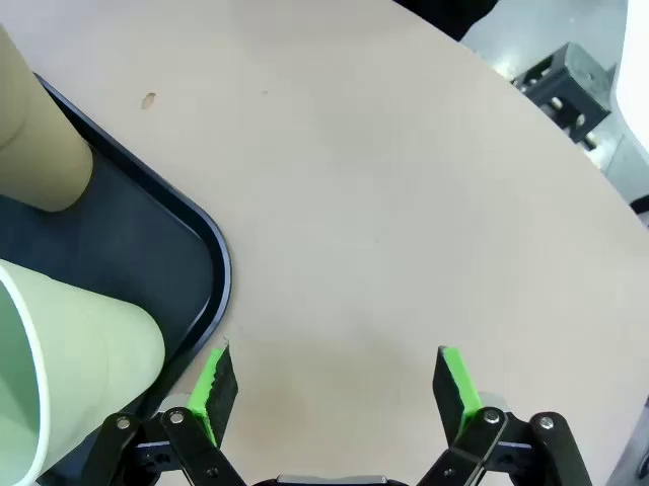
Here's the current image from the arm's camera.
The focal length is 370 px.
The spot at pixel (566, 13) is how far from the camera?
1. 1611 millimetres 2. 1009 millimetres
1
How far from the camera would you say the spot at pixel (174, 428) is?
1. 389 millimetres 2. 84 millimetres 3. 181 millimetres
2
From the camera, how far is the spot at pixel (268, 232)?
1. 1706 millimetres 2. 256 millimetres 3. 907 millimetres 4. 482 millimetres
2
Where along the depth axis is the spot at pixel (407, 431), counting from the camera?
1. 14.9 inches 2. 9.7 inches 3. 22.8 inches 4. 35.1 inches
2
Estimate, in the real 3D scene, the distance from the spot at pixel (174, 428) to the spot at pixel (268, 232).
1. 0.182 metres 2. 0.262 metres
1
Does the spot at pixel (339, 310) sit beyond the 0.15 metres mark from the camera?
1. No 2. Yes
2
